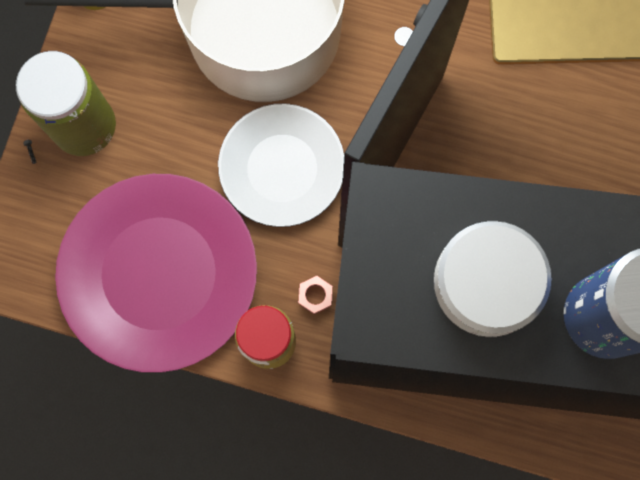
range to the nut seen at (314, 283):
1.142 m
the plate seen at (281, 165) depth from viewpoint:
1.186 m
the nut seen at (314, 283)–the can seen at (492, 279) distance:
0.448 m
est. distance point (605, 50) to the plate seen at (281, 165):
0.432 m
